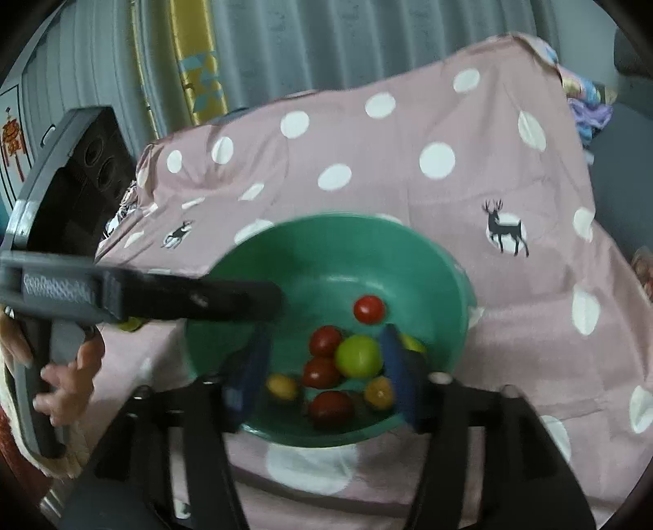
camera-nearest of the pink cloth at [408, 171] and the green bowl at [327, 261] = The green bowl.
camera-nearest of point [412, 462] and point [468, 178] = Point [412, 462].
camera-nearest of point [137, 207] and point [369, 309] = Point [369, 309].
